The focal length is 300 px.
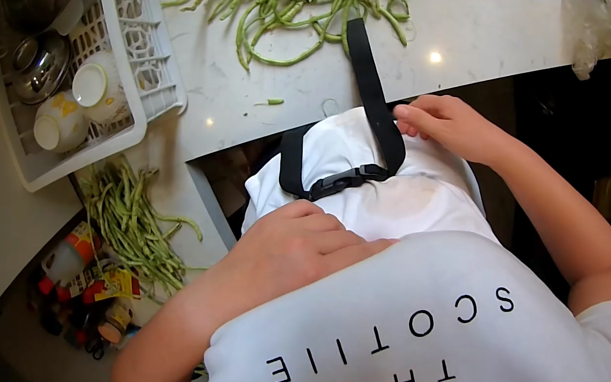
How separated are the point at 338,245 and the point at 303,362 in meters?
0.092

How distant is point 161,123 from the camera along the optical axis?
480 mm

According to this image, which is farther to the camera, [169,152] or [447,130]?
[169,152]

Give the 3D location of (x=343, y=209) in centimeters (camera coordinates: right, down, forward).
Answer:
(3.7, 1.8, 29.6)

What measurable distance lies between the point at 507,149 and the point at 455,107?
7.5 cm

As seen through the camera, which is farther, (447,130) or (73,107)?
(73,107)

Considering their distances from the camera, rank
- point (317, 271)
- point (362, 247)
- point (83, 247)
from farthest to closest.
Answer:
1. point (83, 247)
2. point (362, 247)
3. point (317, 271)

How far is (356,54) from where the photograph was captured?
404 mm

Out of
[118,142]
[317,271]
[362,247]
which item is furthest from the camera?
[118,142]

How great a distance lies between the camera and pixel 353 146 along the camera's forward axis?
35.9 centimetres

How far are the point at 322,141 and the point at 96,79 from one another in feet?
1.075

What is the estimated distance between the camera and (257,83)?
1.480ft

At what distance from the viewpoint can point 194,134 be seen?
489 millimetres

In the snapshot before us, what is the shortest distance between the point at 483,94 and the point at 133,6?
1.280 meters

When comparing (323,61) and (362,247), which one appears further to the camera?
(323,61)

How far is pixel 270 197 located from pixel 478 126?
260 mm

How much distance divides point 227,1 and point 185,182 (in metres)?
0.325

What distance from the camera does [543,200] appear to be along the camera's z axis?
0.836ft

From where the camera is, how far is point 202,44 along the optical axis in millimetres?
421

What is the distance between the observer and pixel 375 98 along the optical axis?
1.221 feet

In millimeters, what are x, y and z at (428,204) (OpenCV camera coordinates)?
(117, 14, 272)

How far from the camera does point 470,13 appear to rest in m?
0.376

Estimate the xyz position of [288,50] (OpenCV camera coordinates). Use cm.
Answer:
(-2.8, -21.3, 42.5)
